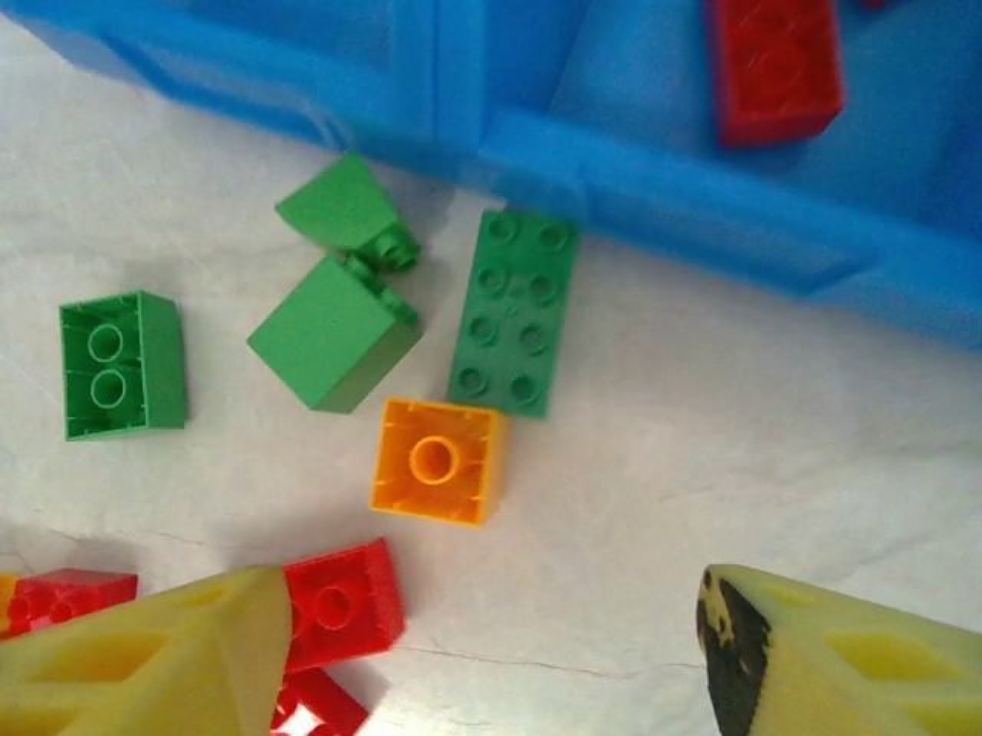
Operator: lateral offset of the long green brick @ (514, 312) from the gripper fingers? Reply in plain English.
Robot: 8 millimeters to the right, more or less.
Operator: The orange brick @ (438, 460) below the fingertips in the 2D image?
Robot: No.
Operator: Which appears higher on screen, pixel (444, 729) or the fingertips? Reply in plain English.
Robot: In the photo, the fingertips appear higher than pixel (444, 729).
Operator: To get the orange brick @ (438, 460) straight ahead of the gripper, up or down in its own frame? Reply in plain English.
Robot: Go down.
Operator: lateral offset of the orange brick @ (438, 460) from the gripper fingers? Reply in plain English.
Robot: 15 millimeters to the left, more or less.
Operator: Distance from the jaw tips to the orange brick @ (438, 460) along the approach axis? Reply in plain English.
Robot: 74 millimeters forward.
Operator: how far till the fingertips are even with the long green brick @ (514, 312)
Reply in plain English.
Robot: I'd say 111 millimeters.
